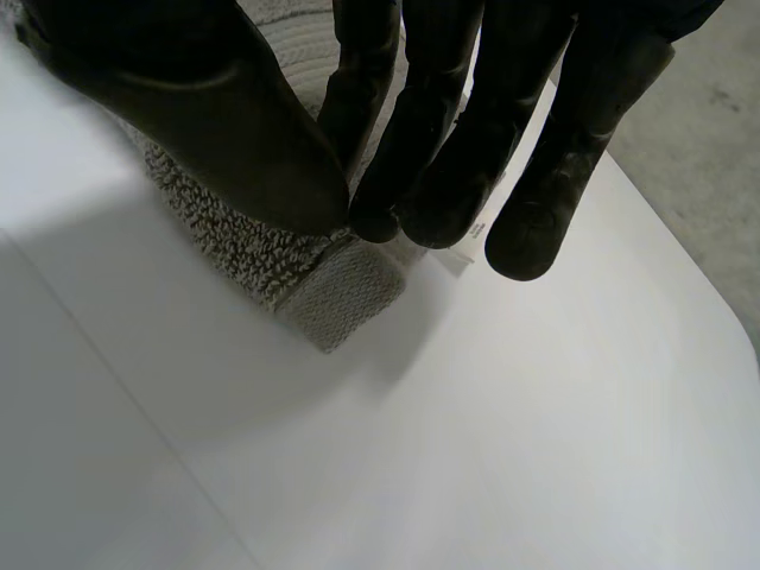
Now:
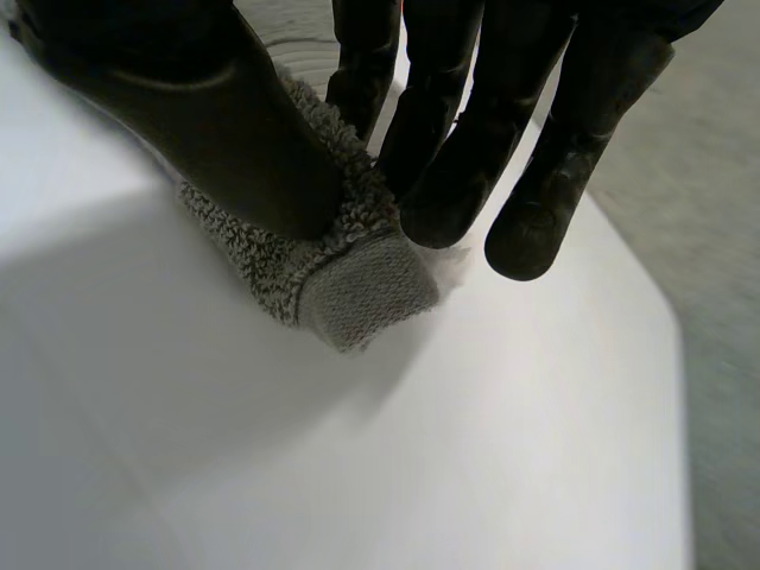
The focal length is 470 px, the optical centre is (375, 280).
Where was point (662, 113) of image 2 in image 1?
[741, 130]
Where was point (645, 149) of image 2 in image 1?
[720, 167]
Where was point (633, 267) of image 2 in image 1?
[705, 290]
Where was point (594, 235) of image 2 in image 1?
[667, 263]
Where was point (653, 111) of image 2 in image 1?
[731, 128]
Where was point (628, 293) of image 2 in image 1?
[705, 324]
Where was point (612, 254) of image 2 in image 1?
[685, 281]
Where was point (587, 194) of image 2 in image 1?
[654, 213]
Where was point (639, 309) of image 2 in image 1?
[716, 339]
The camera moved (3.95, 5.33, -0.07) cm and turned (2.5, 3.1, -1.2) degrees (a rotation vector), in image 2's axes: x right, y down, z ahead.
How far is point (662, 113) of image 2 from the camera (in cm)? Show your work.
In image 1: (741, 130)
Lens distortion: small
Without the rotation = (741, 130) rotated by (-2.5, -3.1, 1.2) degrees = (700, 165)
Disparity in y = 165 - 113 = 52 px
Pixels from centre = 165 - 280 = -115 px
Depth = (focal length · move down - pixels from centre · move ahead) / disparity = (470 · 5.33 - (-115) · (-0.07)) / 52 = (2505.1 - 8.05) / 52 = 2497.05 / 52 = 48.0 cm
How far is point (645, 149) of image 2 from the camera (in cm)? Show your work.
In image 1: (720, 167)
Lens distortion: small
Without the rotation = (720, 167) rotated by (-2.5, -3.1, 1.2) degrees = (681, 199)
Disparity in y = 199 - 149 = 50 px
Pixels from centre = 199 - 280 = -81 px
Depth = (focal length · move down - pixels from centre · move ahead) / disparity = (470 · 5.33 - (-81) · (-0.07)) / 50 = (2505.1 - 5.67) / 50 = 2499.43 / 50 = 50.0 cm
